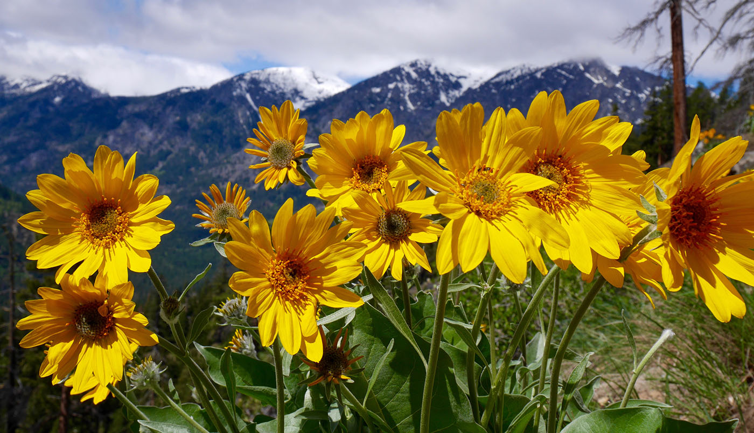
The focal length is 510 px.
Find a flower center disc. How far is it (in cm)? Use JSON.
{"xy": [695, 218], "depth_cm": 20.0}
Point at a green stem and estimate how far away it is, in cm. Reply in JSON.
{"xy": [514, 344], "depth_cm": 21.9}
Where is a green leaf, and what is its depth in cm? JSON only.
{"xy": [391, 310], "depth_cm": 20.3}
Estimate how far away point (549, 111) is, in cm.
20.4
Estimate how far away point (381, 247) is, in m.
0.258
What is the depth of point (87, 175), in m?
0.245
